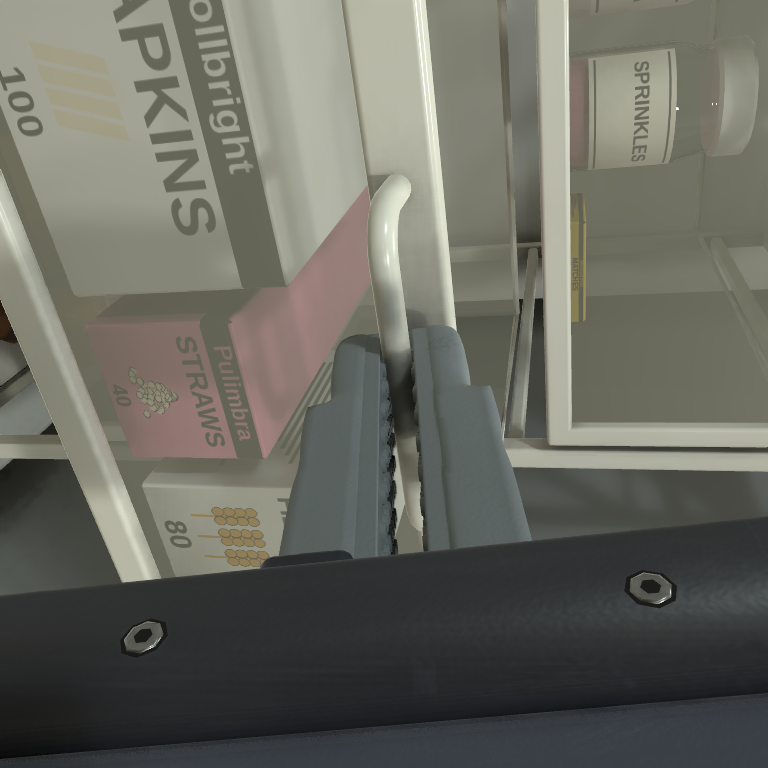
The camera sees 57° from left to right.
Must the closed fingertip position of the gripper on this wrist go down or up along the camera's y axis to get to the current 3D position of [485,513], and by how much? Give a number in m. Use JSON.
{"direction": "down", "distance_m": 0.022}

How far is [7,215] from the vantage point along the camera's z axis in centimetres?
17.9

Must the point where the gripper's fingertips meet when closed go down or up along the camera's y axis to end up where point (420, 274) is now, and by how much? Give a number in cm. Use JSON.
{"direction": "up", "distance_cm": 2.1}

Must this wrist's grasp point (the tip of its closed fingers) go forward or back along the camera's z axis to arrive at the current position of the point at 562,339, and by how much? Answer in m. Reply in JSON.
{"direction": "forward", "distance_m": 0.161}

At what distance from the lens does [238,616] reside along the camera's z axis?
73 mm

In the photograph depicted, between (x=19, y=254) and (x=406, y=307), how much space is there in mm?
102

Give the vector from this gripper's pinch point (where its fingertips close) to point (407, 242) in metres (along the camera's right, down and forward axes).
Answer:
(0.001, -0.028, -0.006)

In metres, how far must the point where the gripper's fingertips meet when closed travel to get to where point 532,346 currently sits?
0.510

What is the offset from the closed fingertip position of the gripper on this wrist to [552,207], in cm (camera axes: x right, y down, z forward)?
(6.6, -7.0, 13.2)

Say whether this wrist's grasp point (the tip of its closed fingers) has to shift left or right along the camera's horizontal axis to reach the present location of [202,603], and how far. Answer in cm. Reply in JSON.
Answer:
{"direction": "left", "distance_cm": 2.3}

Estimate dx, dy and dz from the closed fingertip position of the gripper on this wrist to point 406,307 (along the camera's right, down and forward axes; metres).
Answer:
(0.001, -0.014, 0.002)

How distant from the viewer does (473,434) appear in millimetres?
118

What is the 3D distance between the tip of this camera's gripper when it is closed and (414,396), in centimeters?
2.8

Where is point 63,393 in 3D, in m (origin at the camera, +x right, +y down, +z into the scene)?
(-0.091, 0.003, 0.202)

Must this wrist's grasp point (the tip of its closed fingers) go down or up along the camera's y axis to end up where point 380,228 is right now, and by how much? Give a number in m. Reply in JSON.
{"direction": "up", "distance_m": 0.026}

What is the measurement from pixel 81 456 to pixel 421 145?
5.47 inches

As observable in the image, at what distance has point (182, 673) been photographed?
67 mm

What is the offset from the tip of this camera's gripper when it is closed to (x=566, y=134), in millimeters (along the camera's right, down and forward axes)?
(68, -95, 117)

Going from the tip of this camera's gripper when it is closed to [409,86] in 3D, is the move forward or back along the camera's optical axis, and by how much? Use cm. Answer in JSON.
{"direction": "back", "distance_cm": 2.3}
